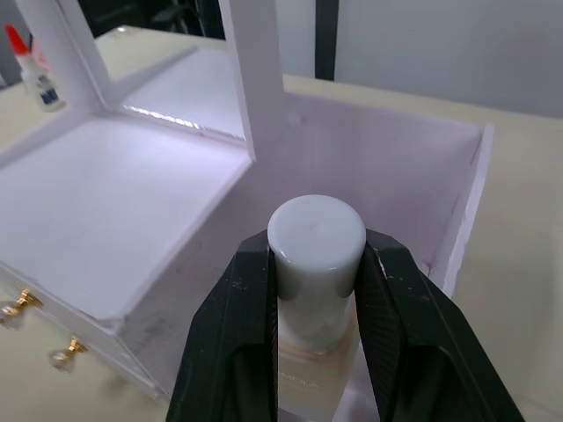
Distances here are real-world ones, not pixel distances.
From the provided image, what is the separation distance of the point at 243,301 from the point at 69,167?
0.204 m

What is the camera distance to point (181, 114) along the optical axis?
250mm

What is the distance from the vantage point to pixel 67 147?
23.7 centimetres

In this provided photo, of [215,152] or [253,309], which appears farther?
[215,152]

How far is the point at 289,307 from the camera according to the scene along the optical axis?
91 millimetres

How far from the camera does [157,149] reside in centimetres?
22.8

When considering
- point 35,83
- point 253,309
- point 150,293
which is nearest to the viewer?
point 253,309

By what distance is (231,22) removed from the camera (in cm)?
13.1

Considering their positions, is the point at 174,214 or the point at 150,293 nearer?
the point at 150,293

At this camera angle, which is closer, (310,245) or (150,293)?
(310,245)

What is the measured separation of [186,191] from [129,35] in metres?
0.825

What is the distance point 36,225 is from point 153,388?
0.346 feet

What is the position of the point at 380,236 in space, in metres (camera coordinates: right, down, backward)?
(0.025, 0.008, -0.087)

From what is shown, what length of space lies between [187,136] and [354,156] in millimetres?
114

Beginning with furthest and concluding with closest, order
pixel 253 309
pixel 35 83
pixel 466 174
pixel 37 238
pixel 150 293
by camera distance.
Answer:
pixel 35 83 → pixel 466 174 → pixel 37 238 → pixel 150 293 → pixel 253 309

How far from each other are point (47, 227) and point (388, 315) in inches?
7.20

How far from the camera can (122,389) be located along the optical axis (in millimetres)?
234

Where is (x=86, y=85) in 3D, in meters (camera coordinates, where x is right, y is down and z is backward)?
(-0.141, -0.086, -0.249)

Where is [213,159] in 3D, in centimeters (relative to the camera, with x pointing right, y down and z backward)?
(-4.2, -2.8, -21.2)

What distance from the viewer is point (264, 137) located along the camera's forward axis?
18.4cm

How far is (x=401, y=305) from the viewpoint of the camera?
63 mm

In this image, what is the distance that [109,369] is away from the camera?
0.243 metres

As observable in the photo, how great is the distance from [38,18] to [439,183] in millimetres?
268
